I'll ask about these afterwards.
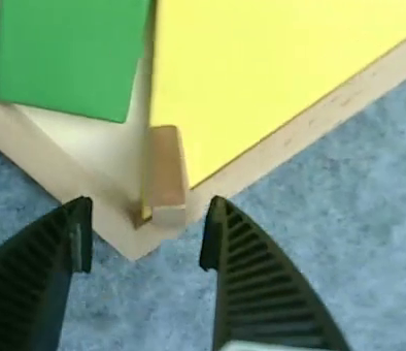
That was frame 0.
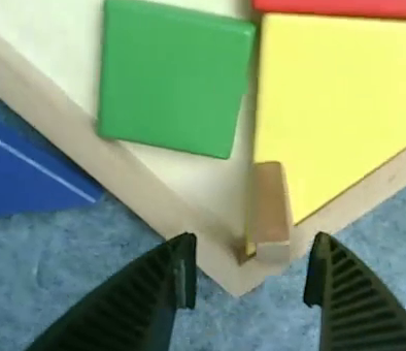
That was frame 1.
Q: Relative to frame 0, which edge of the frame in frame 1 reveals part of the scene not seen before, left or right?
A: left
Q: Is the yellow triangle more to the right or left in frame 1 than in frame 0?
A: right
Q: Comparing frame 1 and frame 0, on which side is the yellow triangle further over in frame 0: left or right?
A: left
